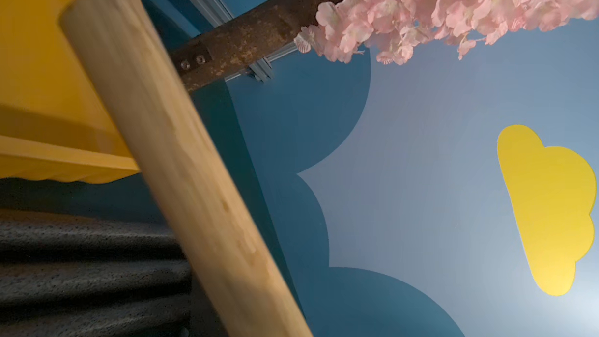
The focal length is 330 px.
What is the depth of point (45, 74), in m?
0.250
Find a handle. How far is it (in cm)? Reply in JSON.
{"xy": [107, 26], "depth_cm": 9.4}
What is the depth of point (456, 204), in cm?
69.9
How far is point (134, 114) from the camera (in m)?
0.097
